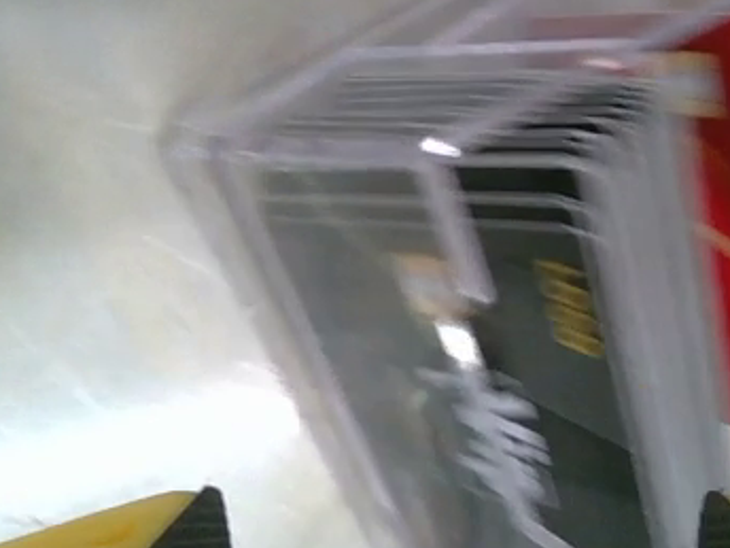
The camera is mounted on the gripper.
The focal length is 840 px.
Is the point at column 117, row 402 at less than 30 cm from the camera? Yes
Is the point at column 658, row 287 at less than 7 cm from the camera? No
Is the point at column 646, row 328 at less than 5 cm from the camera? No
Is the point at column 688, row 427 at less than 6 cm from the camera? No
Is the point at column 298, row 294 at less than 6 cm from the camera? No
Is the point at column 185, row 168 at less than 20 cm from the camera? Yes
